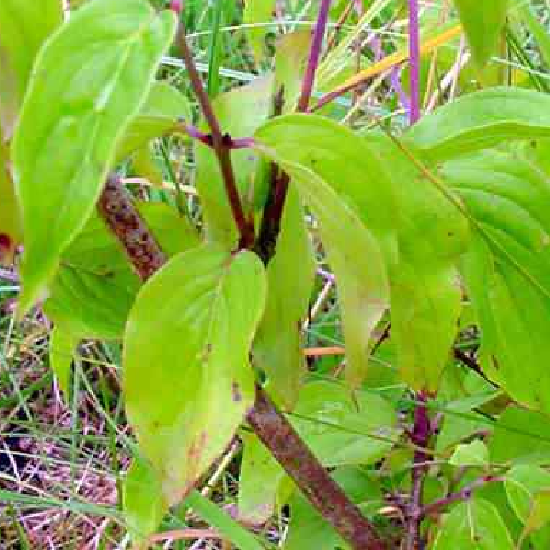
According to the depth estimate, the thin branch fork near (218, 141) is 0.36 metres from the camera.
